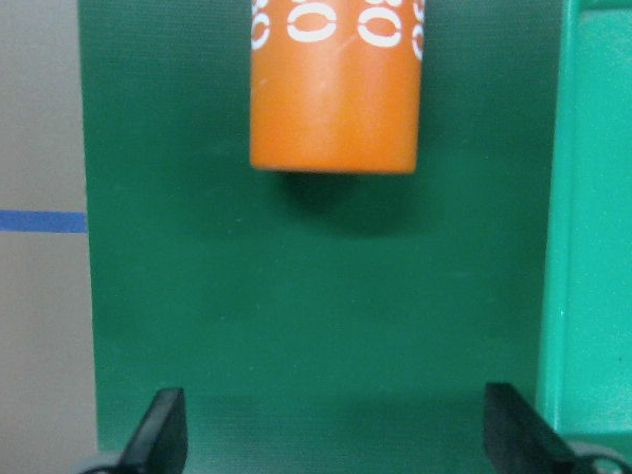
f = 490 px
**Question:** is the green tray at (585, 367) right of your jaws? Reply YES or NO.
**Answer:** YES

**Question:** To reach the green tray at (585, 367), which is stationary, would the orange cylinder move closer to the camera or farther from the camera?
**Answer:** farther

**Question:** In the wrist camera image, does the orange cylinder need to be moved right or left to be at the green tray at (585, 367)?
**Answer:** right

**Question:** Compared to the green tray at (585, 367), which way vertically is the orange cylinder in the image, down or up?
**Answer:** up

